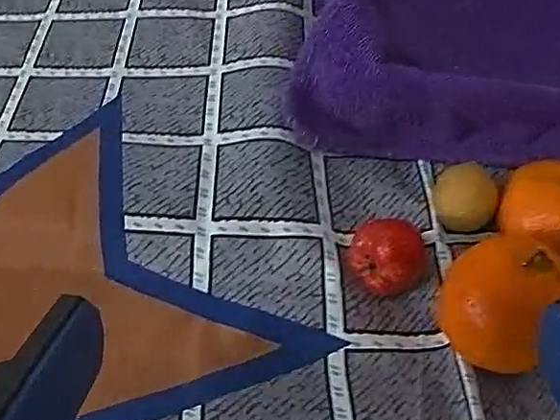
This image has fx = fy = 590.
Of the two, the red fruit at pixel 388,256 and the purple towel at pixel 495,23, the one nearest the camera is the red fruit.
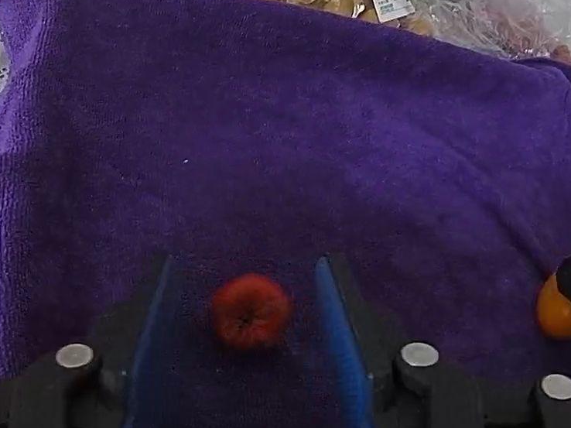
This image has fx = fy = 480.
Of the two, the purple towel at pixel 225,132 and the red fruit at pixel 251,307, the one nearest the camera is the red fruit.
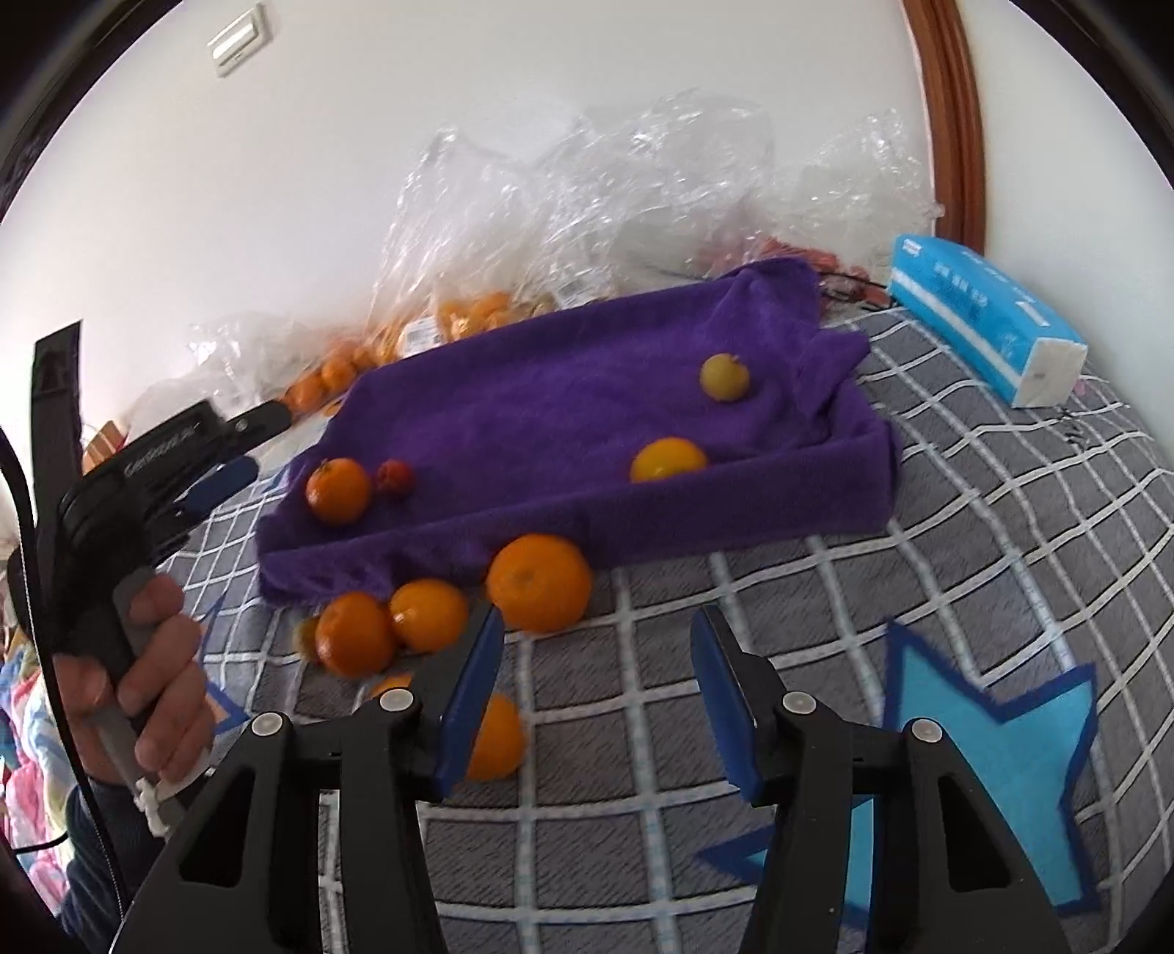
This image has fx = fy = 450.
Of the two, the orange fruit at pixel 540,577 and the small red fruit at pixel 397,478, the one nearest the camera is the orange fruit.
